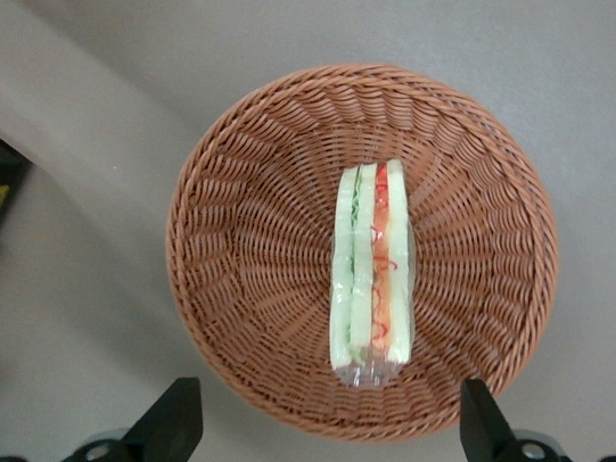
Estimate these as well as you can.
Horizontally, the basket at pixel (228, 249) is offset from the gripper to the left.
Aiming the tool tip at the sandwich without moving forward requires 1.6cm to the right and 1.3cm up.
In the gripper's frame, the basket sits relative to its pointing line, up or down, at 1.1cm up.
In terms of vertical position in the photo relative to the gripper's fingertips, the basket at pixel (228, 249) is further up.
